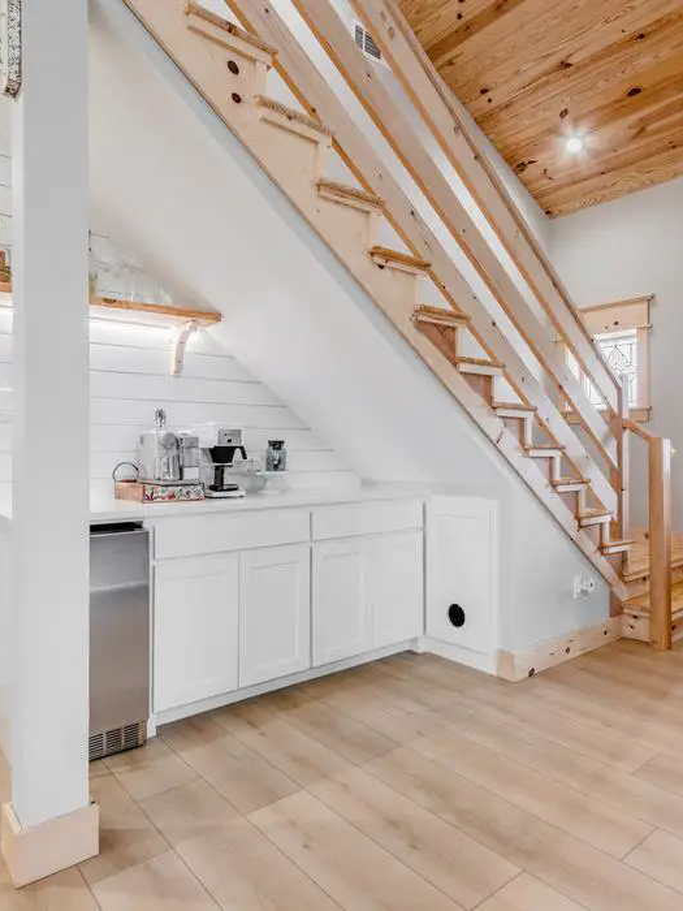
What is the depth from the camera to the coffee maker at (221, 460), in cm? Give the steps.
Edge pixels: (224, 425), (224, 497)
Physical span across the line of sight ≈ 31.9 cm
Span in pixels = 497 − 425 = 72 px
Focal length ≈ 650 px
Depth = focal length × physical span / span in pixels = 650 × 31.9 / 72 = 288.0 cm
